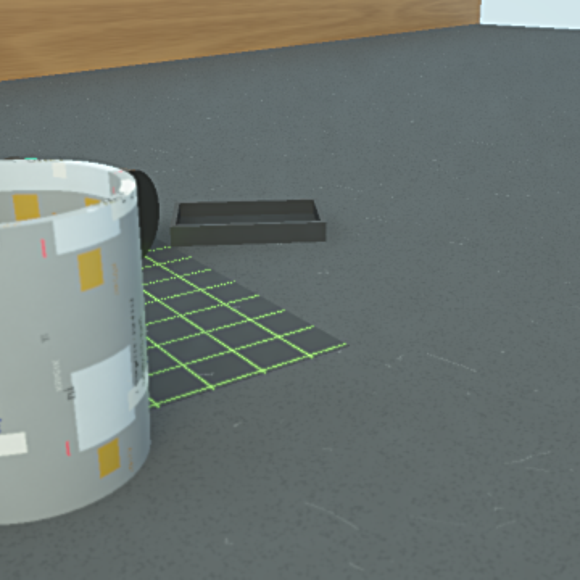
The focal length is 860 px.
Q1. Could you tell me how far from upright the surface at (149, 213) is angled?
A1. 0 deg

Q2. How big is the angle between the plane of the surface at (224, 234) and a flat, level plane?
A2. 88 deg

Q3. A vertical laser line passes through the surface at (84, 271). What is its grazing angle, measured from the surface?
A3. 1 deg

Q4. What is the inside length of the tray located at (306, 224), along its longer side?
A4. 8 centimetres

